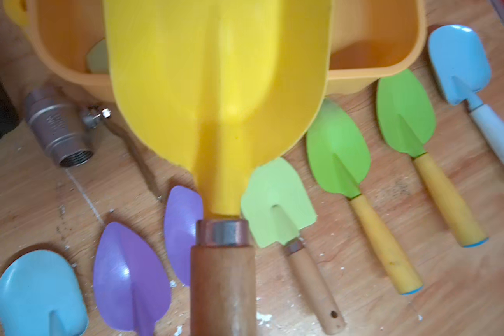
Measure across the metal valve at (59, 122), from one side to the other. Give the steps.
Real span ≈ 5.1 cm
Edge pixels: (44, 152), (72, 101)
Span in the image = sqrt((72 - 44)^2 + (152 - 101)^2) = 58 px
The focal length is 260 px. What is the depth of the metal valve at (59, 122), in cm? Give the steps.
Depth = focal length * real span / span in the image = 260 * 5.1 / 58 = 22.9 cm
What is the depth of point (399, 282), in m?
0.263
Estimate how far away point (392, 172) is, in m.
0.308
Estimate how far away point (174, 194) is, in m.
0.265
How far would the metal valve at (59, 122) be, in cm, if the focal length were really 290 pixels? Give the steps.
Depth = focal length * real span / span in the image = 290 * 5.1 / 58 = 25.5 cm
